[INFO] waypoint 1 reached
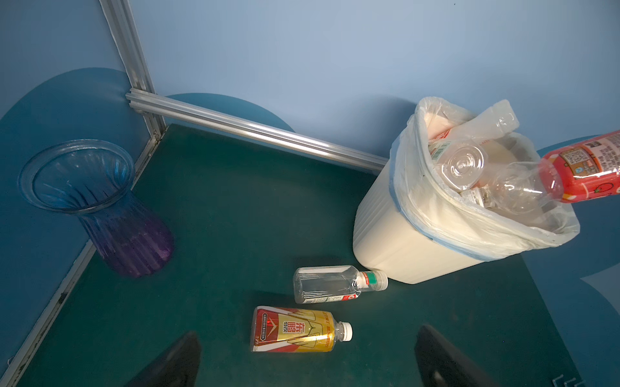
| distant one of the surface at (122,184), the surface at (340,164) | the surface at (340,164) |
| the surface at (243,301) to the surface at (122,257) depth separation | 8.2 centimeters |
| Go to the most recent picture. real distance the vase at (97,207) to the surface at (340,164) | 55.9 centimeters |
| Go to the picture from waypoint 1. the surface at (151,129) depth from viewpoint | 54.9 centimeters |
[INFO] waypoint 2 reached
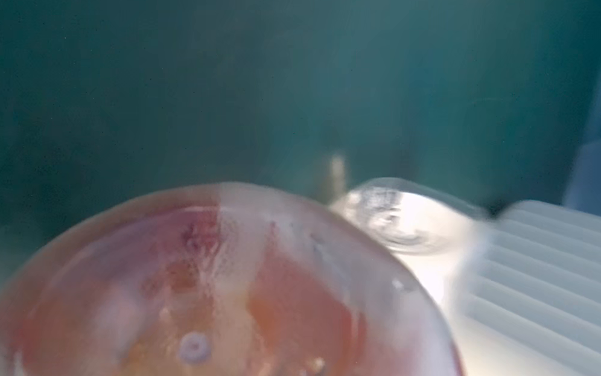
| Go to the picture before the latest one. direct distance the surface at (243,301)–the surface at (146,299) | 16.5 centimeters |
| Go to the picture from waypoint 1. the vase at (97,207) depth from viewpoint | 25.3 centimeters |
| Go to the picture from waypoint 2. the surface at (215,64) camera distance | 13.3 centimeters |
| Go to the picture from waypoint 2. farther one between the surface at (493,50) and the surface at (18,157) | the surface at (493,50) |
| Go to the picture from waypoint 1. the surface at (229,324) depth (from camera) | 39.4 centimeters |
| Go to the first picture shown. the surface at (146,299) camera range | 37.9 centimeters |
